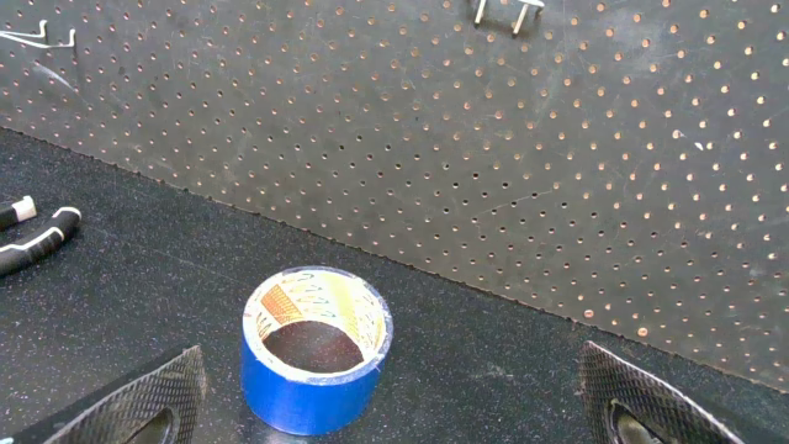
- Position of the tape roll w.r.t. the fingertips, camera axes x right, y forward, z up, in m.
= [-0.045, 0.114, -0.062]
